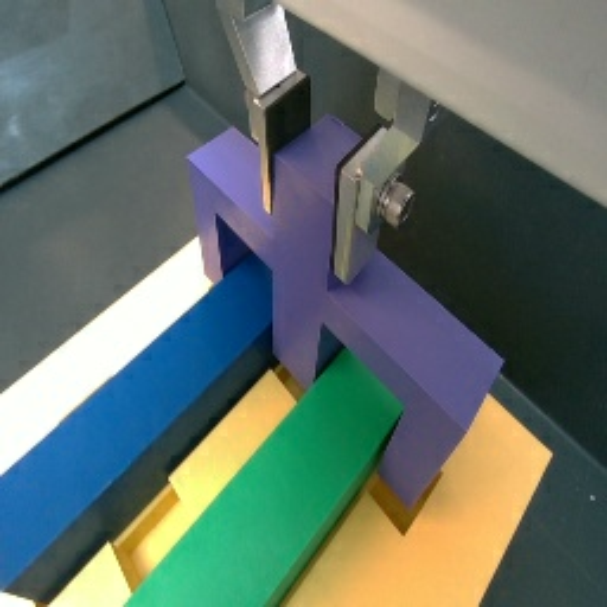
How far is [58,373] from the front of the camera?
8.48 inches

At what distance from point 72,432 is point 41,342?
0.517 ft

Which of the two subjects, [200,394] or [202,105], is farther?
[202,105]

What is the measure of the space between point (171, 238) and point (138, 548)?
20.7cm

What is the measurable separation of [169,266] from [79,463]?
0.12 metres

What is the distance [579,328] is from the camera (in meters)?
0.23

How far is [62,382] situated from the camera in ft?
0.70

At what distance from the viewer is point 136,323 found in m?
0.23

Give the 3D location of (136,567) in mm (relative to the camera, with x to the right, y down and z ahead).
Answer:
(-83, 102, 189)

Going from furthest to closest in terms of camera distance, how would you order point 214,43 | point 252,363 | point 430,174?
1. point 214,43
2. point 430,174
3. point 252,363

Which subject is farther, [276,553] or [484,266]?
[484,266]

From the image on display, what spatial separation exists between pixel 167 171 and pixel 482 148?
0.971 ft

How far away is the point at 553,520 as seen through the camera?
8.84 inches

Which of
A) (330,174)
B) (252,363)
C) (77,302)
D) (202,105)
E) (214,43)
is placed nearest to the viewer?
(330,174)

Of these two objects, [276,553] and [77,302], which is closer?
[276,553]

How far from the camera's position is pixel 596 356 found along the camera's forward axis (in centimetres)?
22.5

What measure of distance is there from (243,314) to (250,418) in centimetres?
4.2

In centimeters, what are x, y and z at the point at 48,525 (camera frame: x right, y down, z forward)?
(-10.2, 6.9, 15.0)

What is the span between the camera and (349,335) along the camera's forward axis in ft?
0.50

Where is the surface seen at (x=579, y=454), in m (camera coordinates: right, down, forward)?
(0.188, 0.075, 0.243)

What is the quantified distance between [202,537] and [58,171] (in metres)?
0.37

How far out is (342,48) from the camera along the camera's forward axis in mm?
288

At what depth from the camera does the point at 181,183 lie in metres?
0.38
